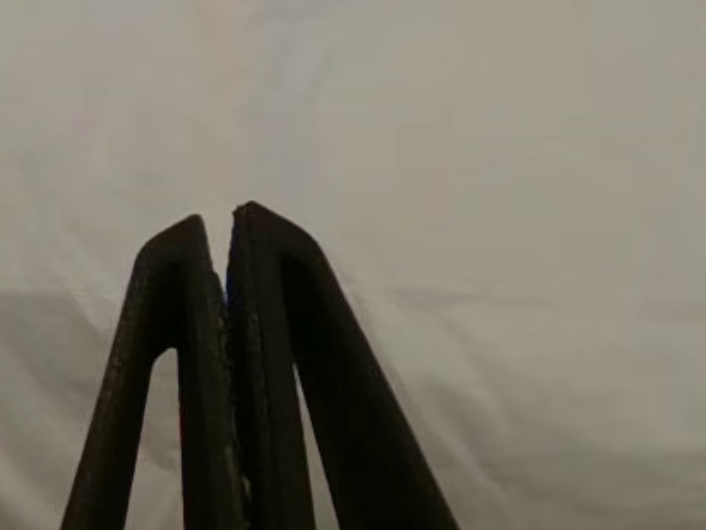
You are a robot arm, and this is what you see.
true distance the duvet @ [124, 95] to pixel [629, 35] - 26.2 centimetres.
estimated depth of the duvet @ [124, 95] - 53.5 centimetres.
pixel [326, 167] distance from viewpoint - 52.8 centimetres.
